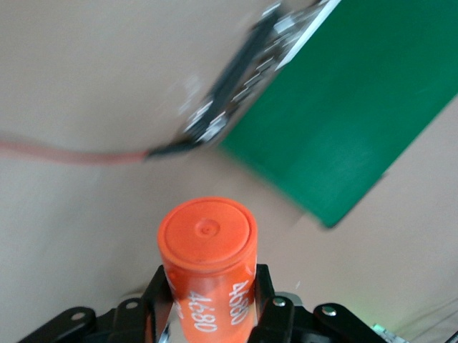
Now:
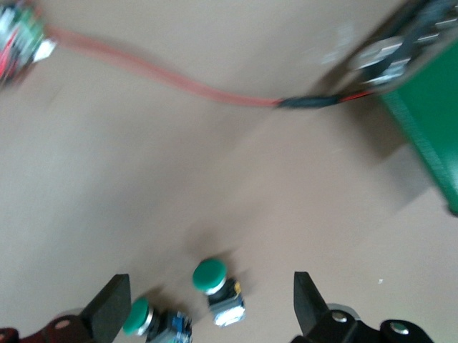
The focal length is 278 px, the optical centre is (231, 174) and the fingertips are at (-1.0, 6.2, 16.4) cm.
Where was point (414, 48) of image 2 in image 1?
[230, 105]
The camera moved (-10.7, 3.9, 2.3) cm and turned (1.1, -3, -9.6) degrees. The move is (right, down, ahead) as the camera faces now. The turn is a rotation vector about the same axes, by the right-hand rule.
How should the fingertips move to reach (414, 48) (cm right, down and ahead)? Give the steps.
Match in image 1: (230, 105)
Lens distortion: small
With the camera's turn undone = (230, 105) rotated by (-1.1, 3, 9.6) degrees = (256, 112)
Disparity in x = 256 - 414 = -158 px
Pixels from centre = 256 - 231 = 25 px
Depth = (focal length × move right - pixels from centre × move ahead) / disparity = (278 × (-10.7) - 25 × 2.3) / (-158) = (-2974.6 - 57.5) / (-158) = -3032.1 / (-158) = 19.2 cm
Right of the camera ≈ 12.8 cm
Down from the camera ≈ -8.8 cm
Offset = (right, down, depth) - fingertips = (12.8, -8.8, 19.2) - (-1.0, 6.2, 16.4) = (13.8, -15.0, 2.8) cm
If I closed now, would that point be between the fingertips? no
